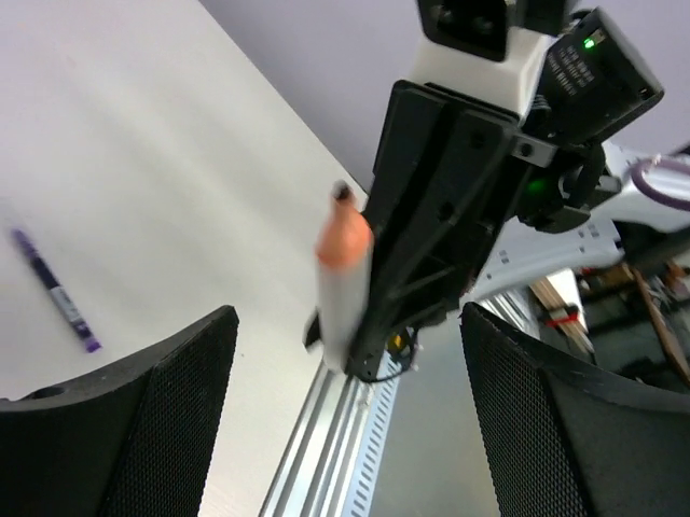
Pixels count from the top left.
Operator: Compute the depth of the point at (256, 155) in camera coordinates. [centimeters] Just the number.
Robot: 59.0
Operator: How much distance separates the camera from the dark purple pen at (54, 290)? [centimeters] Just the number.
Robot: 33.0
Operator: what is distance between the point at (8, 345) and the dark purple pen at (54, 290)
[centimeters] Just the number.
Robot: 4.9
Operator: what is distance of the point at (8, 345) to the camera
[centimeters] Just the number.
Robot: 30.0
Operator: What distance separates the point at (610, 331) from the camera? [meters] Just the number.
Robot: 3.699
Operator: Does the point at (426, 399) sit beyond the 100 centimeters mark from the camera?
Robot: No
